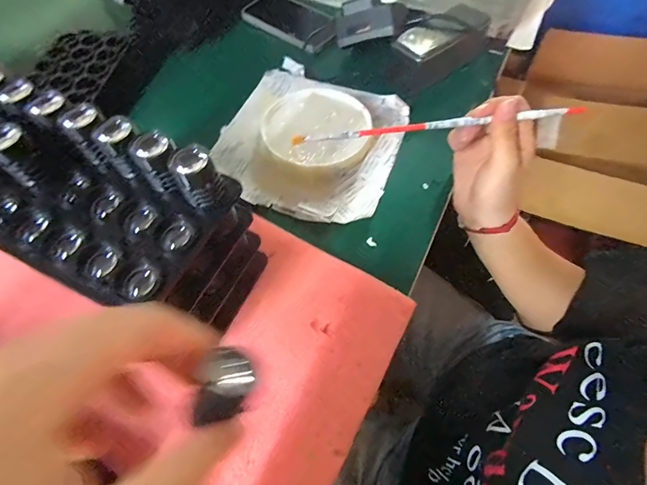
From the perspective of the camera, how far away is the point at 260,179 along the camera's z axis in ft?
1.176

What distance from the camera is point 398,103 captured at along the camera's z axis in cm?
39.8

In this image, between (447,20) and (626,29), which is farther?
(626,29)

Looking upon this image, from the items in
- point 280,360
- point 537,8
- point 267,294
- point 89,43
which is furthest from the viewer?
point 537,8

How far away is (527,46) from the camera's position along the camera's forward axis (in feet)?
1.499

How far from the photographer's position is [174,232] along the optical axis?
20.2 cm

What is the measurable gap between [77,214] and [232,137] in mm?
212

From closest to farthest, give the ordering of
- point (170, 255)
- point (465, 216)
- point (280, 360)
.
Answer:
point (170, 255) < point (280, 360) < point (465, 216)

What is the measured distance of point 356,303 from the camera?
28.3 centimetres

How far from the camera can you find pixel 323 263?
0.985 feet

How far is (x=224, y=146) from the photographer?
1.256ft

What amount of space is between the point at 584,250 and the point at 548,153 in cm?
28.6

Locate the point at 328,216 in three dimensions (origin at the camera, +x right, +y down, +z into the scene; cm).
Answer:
(0.5, -2.5, 33.3)

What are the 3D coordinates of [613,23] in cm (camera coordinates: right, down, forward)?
(81.6, -61.9, 95.8)

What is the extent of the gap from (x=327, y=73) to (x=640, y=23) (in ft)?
3.382

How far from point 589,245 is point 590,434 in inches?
29.00

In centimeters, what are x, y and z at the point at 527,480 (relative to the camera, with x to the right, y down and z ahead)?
(14.5, 17.0, 24.3)

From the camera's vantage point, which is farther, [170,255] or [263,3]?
[263,3]

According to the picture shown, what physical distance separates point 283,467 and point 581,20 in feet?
4.411

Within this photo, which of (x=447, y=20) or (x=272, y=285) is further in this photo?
(x=447, y=20)

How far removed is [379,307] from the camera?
0.921ft

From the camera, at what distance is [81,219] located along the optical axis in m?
0.207

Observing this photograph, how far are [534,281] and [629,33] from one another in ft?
3.581
